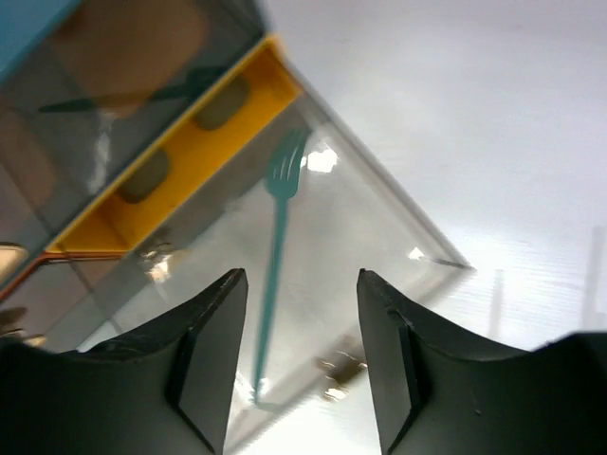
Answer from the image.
[request] Checking: how far is the teal fork located at (x=277, y=238) from my camera right now?
[reply] 13.0 inches
[request] For this image, determine the depth of the surface at (x=217, y=19).
[reply] 6.2 inches
[request] distance camera the surface at (x=246, y=212)
[reply] 13.3 inches
